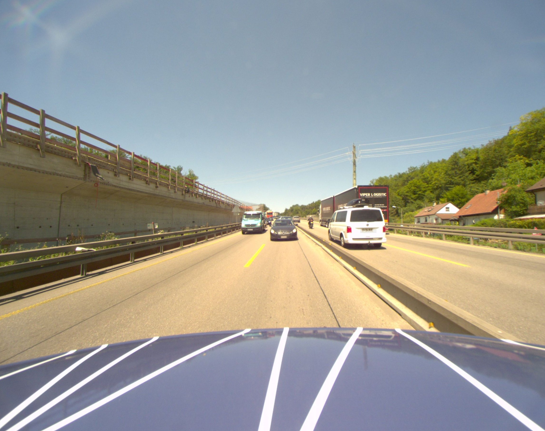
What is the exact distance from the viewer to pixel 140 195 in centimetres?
1435

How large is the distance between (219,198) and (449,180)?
239 feet

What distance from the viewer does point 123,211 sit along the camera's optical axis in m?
14.3

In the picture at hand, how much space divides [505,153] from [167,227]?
3519 inches

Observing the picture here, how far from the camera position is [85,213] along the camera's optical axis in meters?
11.7

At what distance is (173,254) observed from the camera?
11.1 m

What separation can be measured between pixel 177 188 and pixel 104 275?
13065mm

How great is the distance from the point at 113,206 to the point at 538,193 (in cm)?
4372

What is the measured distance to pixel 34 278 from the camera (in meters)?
5.17

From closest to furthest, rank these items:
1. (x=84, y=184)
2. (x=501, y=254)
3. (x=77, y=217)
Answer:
1. (x=501, y=254)
2. (x=84, y=184)
3. (x=77, y=217)

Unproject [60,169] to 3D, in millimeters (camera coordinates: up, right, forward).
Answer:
(1829, -8512, 9420)

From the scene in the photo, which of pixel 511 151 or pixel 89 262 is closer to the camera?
pixel 89 262

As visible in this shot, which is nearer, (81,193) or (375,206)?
(375,206)

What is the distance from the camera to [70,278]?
23.2 ft

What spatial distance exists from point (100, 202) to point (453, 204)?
215ft

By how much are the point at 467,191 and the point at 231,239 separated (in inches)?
2715

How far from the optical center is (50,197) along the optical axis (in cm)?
1006

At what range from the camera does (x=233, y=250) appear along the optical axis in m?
11.4

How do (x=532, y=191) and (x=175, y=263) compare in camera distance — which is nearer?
(x=175, y=263)

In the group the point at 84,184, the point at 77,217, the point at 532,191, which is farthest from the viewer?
the point at 532,191

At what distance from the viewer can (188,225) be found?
23.8 m

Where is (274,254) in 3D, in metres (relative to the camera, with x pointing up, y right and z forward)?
(-1.77, 0.14, 9.94)

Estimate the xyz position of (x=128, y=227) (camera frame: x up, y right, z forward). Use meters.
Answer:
(-0.80, -9.27, 14.71)
